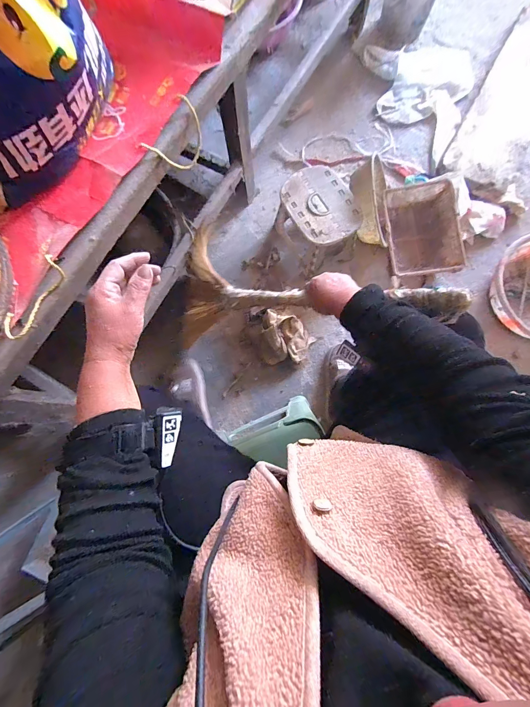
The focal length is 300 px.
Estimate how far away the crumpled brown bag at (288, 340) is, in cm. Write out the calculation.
Endpoints: (280, 311), (280, 361)
Actual span: about 15.5 cm
Span in pixels = 361 - 311 = 50 px
Distance = focal length * actual span / span in pixels = 300 * 15.5 / 50 = 93.0 cm
